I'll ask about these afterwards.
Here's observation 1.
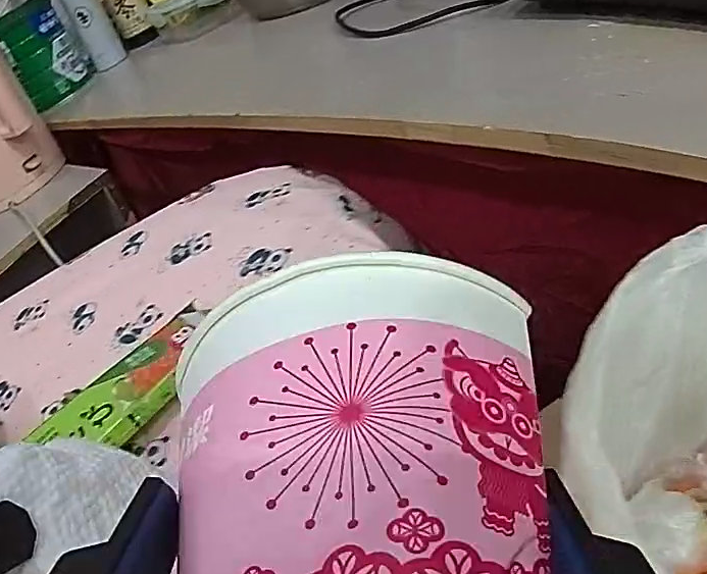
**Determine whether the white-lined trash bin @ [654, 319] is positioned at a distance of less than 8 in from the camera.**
nope

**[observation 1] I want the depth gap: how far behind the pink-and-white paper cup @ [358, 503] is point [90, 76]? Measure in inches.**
34.8

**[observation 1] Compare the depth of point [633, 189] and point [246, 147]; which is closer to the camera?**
point [633, 189]

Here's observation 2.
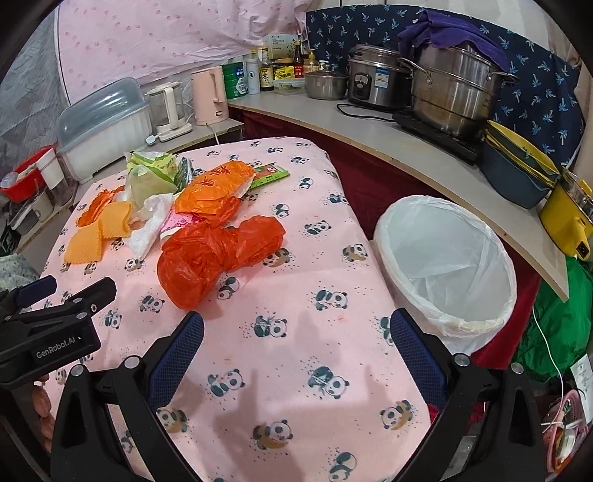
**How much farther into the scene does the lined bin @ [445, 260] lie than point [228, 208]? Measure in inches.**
5.0

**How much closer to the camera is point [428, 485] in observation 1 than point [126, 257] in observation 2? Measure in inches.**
7.7

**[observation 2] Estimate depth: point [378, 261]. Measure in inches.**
11.3

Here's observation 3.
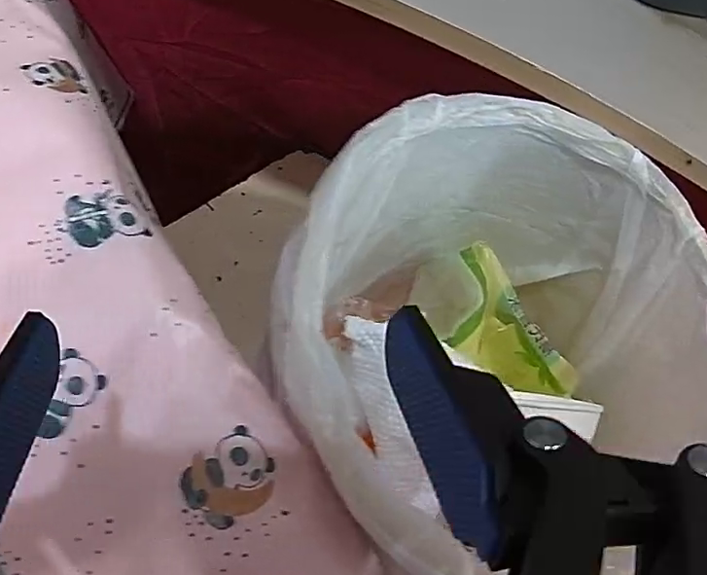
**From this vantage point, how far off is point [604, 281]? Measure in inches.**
14.2

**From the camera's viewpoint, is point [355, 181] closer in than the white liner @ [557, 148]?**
yep

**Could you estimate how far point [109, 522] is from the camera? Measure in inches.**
6.9

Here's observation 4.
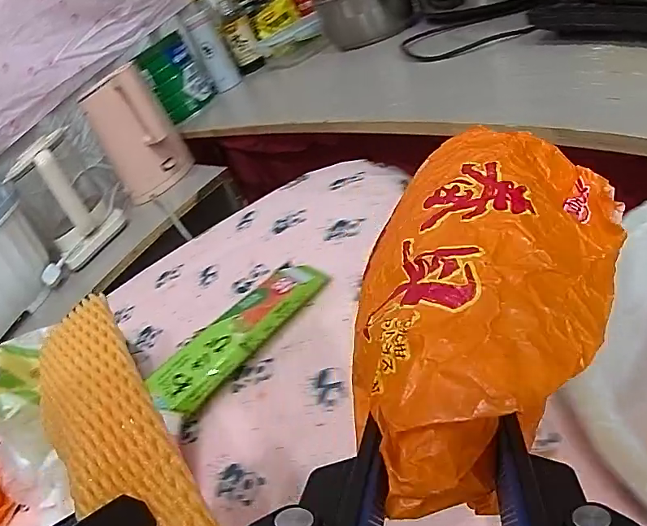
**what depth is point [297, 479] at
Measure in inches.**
10.6

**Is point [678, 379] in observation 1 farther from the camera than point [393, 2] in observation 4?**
nope

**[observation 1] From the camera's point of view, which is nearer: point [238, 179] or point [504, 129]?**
point [504, 129]

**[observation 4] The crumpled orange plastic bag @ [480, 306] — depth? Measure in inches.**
4.1

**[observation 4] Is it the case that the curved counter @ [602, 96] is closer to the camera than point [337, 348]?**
nope

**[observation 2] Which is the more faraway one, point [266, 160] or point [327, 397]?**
point [266, 160]

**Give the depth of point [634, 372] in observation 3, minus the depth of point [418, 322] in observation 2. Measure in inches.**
4.6

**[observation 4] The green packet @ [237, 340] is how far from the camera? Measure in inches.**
14.1

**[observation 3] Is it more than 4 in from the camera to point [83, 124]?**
yep

